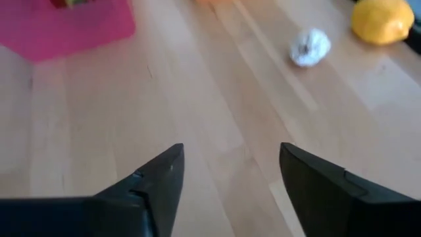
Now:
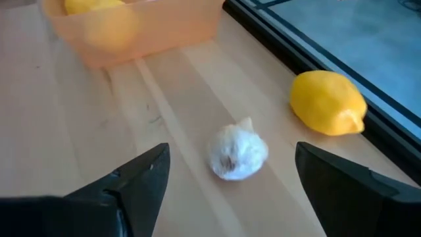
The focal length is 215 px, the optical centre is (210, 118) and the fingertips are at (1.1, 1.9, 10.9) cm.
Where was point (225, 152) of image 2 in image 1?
[302, 42]
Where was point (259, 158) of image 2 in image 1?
[325, 46]
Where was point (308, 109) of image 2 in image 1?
[365, 23]
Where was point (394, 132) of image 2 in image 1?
out of view
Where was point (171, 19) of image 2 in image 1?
out of view
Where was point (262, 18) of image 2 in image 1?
out of view
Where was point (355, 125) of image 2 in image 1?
[401, 31]
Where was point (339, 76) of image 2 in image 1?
out of view
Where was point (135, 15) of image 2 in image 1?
out of view
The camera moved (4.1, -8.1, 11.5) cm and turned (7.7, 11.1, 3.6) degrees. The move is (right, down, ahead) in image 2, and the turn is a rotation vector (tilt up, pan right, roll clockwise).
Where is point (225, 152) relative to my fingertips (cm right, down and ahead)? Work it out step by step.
Match in image 1: (302, 42)
Lens distortion: small
Corrected for the turn = (302, 42) rotated by (-7.7, -11.1, -3.6) degrees = (250, 73)
Shift in y = 73 - 152 = -79 px
Pixels from centre = 73 - 118 = -45 px
Depth = (focal length * move down - pixels from centre * move ahead) / shift = (215 * (-8.1) - (-45) * 11.5) / (-79) = (-1741.5 - (-517.5)) / (-79) = -1224 / (-79) = 15.5 cm
Right of the camera = (x - centre x) * depth / focal length = (225 - 210) * 15.5 / 215 = 1.1 cm
Down from the camera = (y - centre y) * depth / focal length = (152 - 118) * 15.5 / 215 = 2.5 cm
Offset = (right, down, depth) - fingertips = (1.1, 2.5, 15.5) - (1.1, 1.9, 10.9) = (0.0, 0.6, 4.6) cm
Between the fingers? no
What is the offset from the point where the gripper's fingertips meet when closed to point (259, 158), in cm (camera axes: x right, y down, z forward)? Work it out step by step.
Match in image 1: (325, 46)
Lens distortion: small
Corrected for the turn = (325, 46) rotated by (-7.7, -11.1, -3.6) degrees = (270, 76)
Shift in y = 76 - 158 = -82 px
Pixels from centre = 76 - 118 = -42 px
Depth = (focal length * move down - pixels from centre * move ahead) / shift = (215 * (-8.1) - (-42) * 11.5) / (-82) = (-1741.5 - (-483)) / (-82) = -1258.5 / (-82) = 15.3 cm
Right of the camera = (x - centre x) * depth / focal length = (259 - 210) * 15.3 / 215 = 3.5 cm
Down from the camera = (y - centre y) * depth / focal length = (158 - 118) * 15.3 / 215 = 2.8 cm
Offset = (right, down, depth) - fingertips = (3.5, 2.8, 15.3) - (1.1, 1.9, 10.9) = (2.4, 0.9, 4.4) cm
Between the fingers? no
